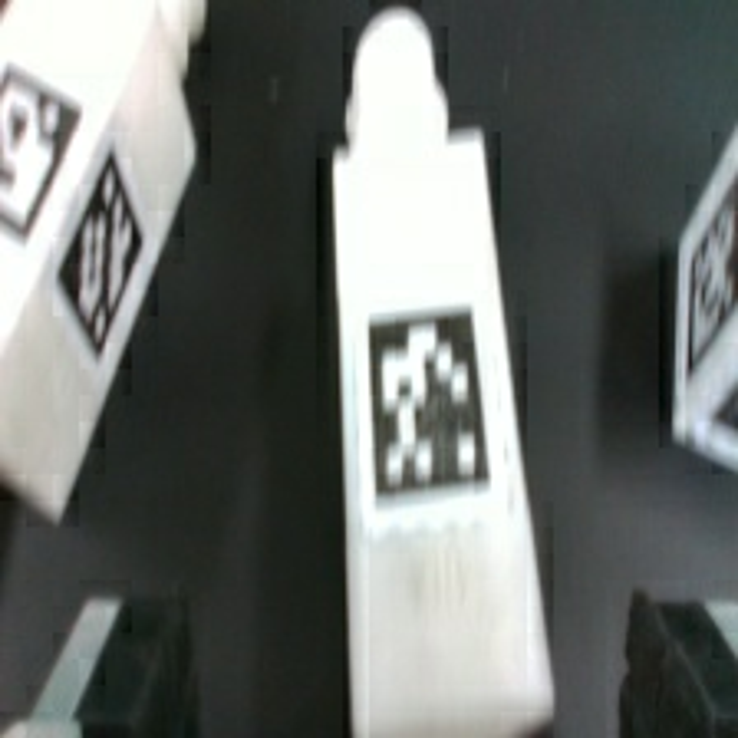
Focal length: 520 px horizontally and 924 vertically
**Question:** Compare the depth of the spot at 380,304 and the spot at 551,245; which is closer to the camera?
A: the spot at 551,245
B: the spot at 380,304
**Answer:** B

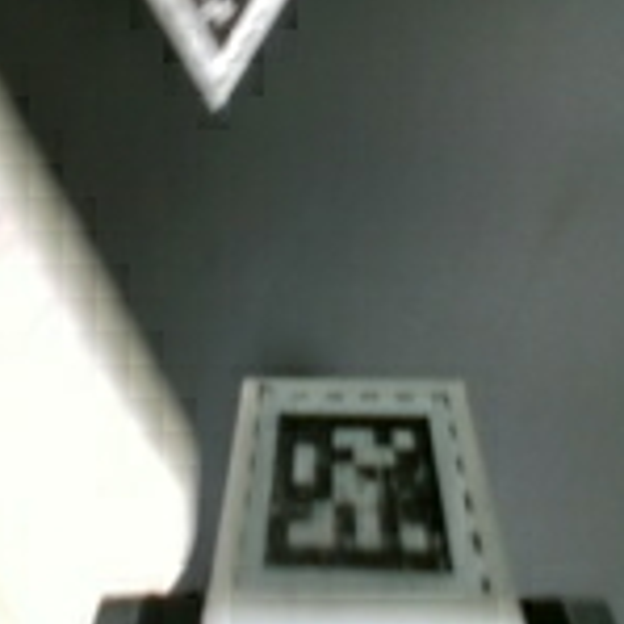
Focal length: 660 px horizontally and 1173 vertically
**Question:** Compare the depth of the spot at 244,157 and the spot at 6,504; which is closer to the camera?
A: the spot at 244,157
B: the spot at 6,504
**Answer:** B

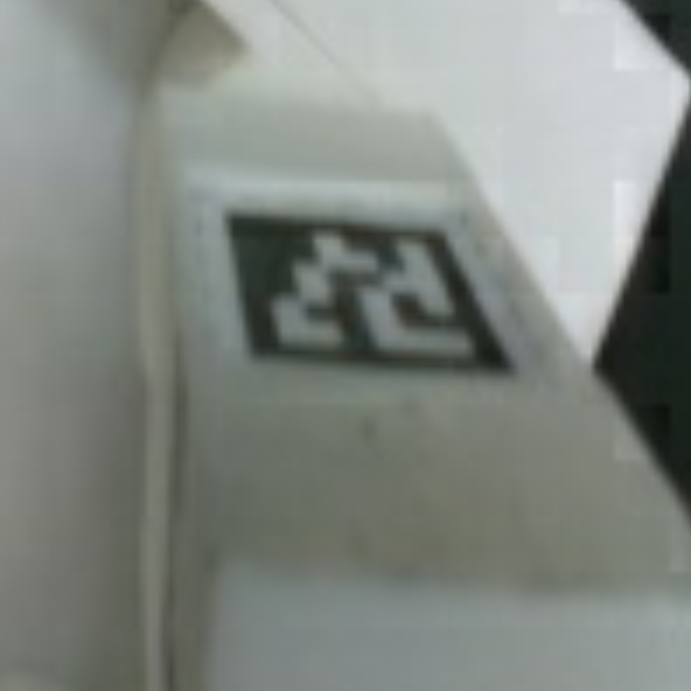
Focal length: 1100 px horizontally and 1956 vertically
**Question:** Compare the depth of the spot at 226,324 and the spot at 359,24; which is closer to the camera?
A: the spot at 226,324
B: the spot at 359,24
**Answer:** A

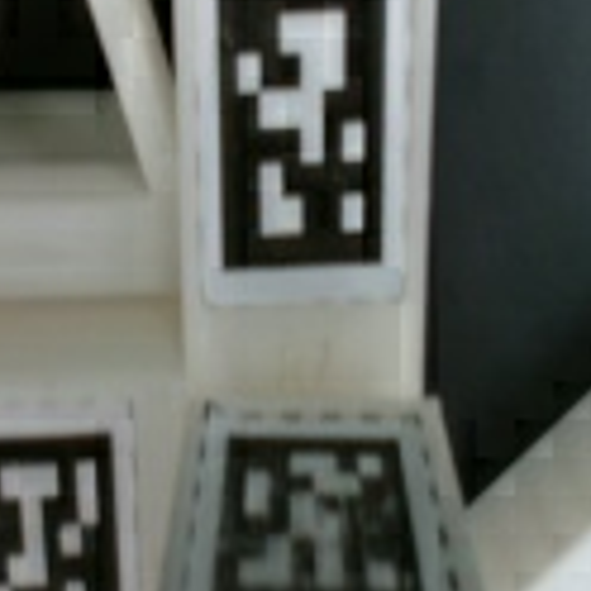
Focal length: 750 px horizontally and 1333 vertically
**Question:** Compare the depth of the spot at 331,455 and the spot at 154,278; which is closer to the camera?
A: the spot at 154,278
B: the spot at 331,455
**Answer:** B

